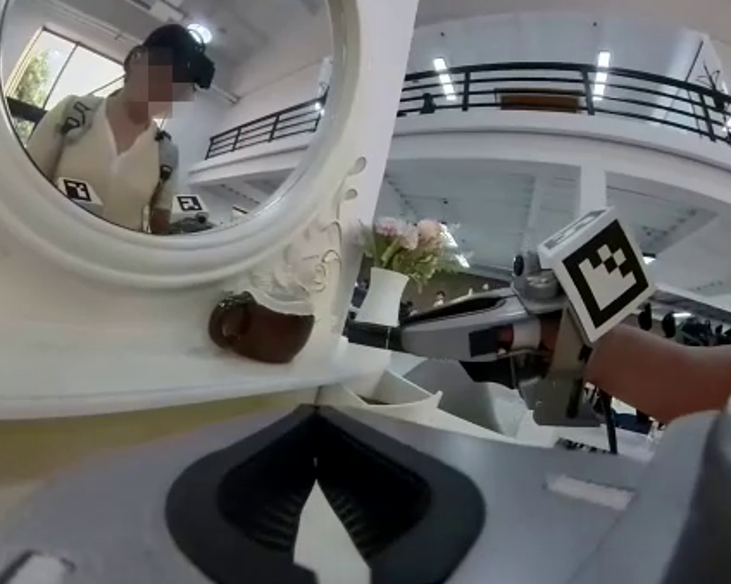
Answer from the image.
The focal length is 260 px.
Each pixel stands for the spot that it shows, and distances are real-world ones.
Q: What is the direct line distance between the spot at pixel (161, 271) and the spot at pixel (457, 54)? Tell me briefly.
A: About 3.995 meters apart.
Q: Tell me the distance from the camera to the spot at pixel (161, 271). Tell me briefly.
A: Estimated at 0.193 meters.
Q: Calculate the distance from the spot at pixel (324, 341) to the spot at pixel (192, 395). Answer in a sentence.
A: My estimate is 0.270 meters.
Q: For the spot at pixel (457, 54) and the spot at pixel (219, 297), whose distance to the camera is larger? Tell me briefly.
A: Farther: the spot at pixel (457, 54)
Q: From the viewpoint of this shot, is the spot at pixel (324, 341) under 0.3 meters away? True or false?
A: false
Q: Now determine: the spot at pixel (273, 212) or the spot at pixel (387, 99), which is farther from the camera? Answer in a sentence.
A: The spot at pixel (387, 99) is further away.
